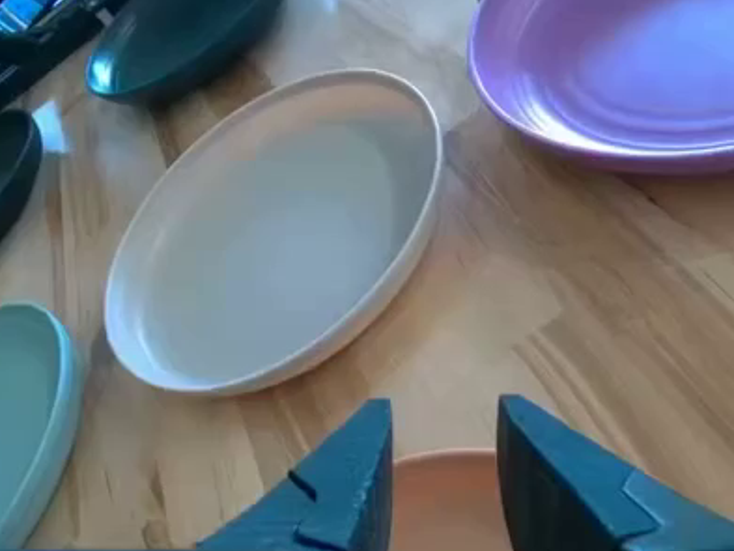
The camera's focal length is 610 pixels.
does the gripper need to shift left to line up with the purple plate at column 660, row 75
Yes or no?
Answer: no
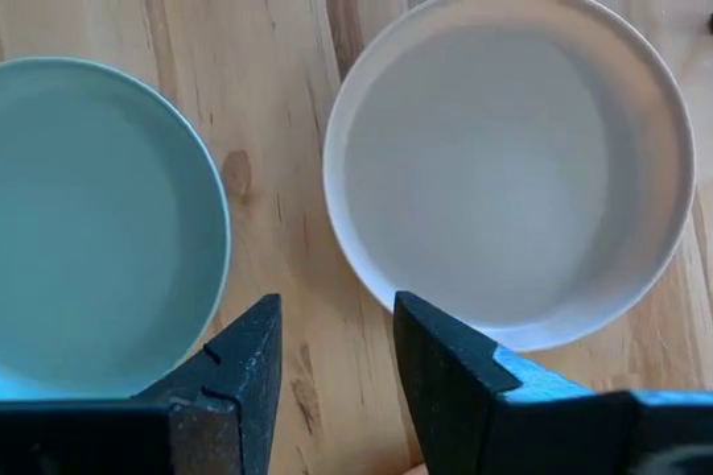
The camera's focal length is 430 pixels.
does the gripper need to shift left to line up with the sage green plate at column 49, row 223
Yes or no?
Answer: yes
